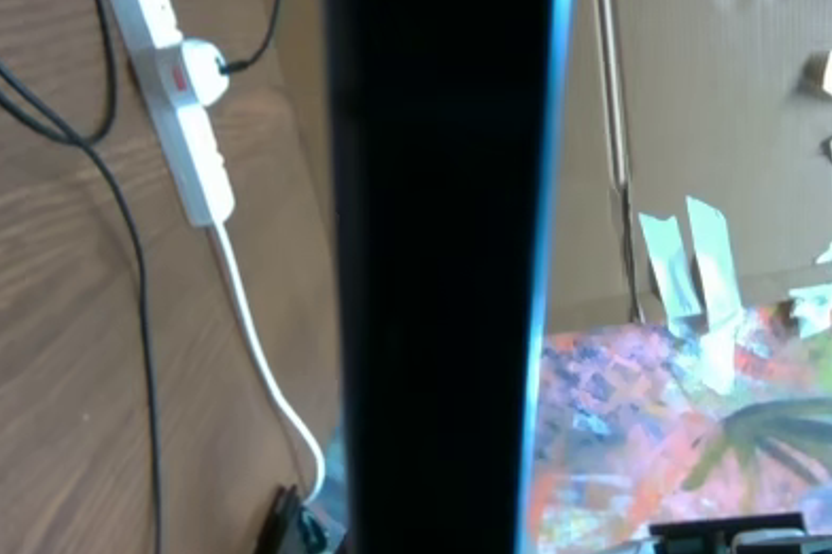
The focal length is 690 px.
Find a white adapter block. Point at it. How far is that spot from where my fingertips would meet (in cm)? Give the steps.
Where the fingertips would meet: pixel (432, 544), depth ≈ 9.5 cm
White adapter block: pixel (175, 62), depth ≈ 53.1 cm
Forward = object depth − fingertip depth = 53.1 − 9.5 = 43.6 cm
Right of the fingertips ≈ -20.3 cm
Down from the fingertips ≈ -21.8 cm
Distance = √(forward² + right² + down²) = √(43.6² + (-20.3)² + (-21.8)²) = 52.8 cm
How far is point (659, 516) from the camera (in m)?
1.215
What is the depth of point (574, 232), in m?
0.983
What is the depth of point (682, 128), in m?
0.914
